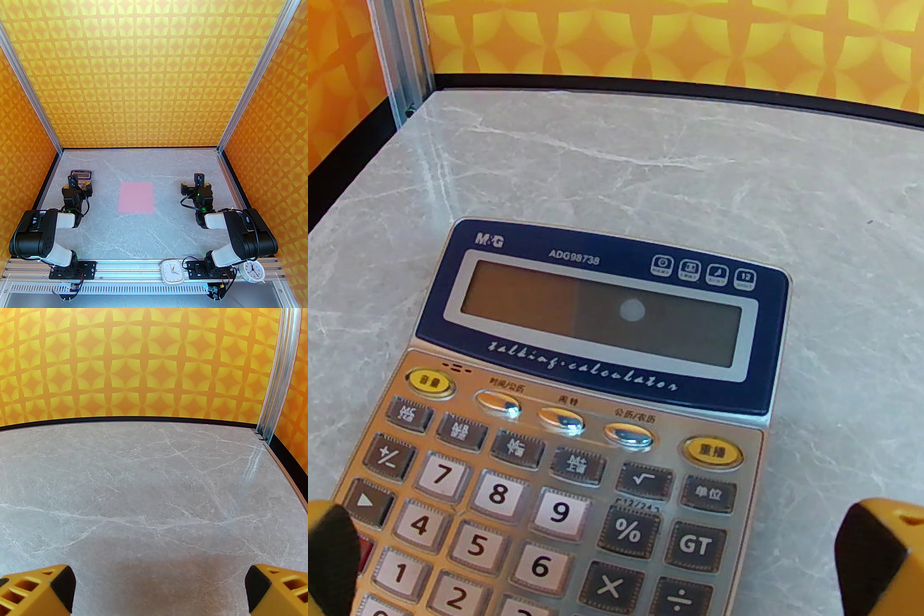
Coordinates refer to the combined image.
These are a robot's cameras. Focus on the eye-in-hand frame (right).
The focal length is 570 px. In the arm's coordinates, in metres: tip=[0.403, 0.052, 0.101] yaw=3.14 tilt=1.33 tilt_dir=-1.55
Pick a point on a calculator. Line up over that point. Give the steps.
Calculator: pixel (582, 442)
Going straight down, the gripper lands at: (574, 604)
Offset right in the image ≈ 0.006 m
Offset up in the image ≈ 0.055 m
Image right, in the arm's axes = (cos(yaw), sin(yaw)) = (cos(3.14), sin(3.14)) = (-1.000, 0.002)
Image up, in the arm's axes = (-sin(yaw), cos(yaw)) = (-0.002, -1.000)
Move = offset right × image right + offset up × image up = 0.006 × (-1.000, 0.002) + 0.055 × (-0.002, -1.000) = (-0.006, -0.055) m
Target = tip + move = (0.403, 0.052) + (-0.006, -0.055) = (0.397, -0.003) m
Distance to move = √((-0.006)² + (-0.055)²) = 0.055 m
Lined up already (within 0.02 m)? 0.055 ≥ 0.02, so no
